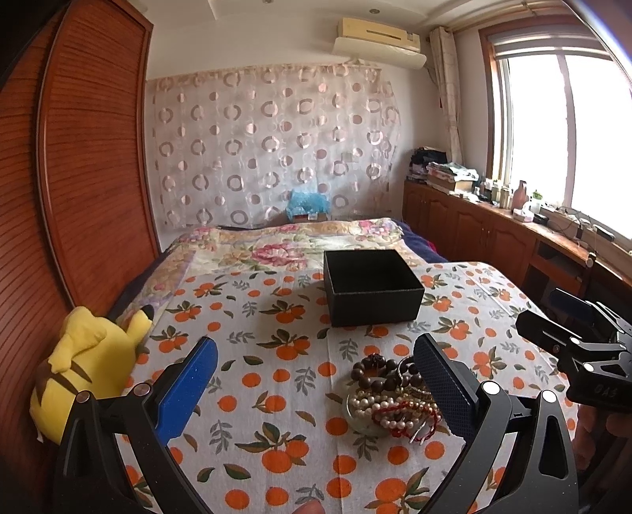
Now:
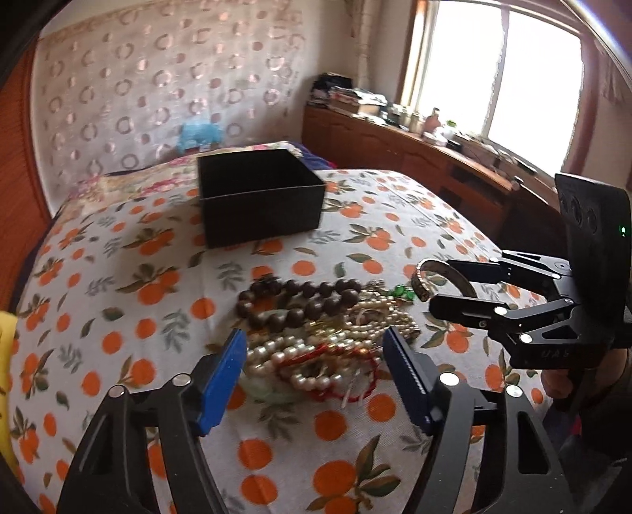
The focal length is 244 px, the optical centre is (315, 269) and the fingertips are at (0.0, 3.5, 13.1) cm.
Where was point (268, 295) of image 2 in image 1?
[374, 367]
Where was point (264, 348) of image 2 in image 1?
[367, 400]
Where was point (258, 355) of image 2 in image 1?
[363, 404]
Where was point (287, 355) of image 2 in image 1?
[382, 405]
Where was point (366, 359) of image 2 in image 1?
[432, 415]
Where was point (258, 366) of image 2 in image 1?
[361, 411]
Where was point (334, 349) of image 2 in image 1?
[412, 405]
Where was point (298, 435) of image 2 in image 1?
[375, 457]
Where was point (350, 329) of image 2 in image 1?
[425, 395]
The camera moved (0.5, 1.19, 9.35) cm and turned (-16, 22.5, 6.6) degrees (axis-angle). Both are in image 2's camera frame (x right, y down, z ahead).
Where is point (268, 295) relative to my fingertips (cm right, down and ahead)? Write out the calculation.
In image 1: (374, 367)
Lens distortion: too large to triangulate
Depth ≈ 19.0 cm
Right of the camera ≈ -3.8 cm
Down from the camera ≈ 2.1 cm
From the fingertips = (right, down, depth) - fingertips = (-3.8, 2.1, 19.0) - (0.0, 3.5, 13.1) = (-3.8, -1.4, 5.9) cm
Between the fingers? no
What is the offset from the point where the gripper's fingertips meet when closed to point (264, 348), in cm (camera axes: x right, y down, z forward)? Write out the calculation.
In image 1: (367, 400)
Lens distortion: too large to triangulate
Depth ≈ 14.9 cm
Right of the camera ≈ -3.3 cm
Down from the camera ≈ 5.1 cm
From the fingertips = (right, down, depth) - fingertips = (-3.3, 5.1, 14.9) - (0.0, 3.5, 13.1) = (-3.3, 1.6, 1.8) cm
Between the fingers? no
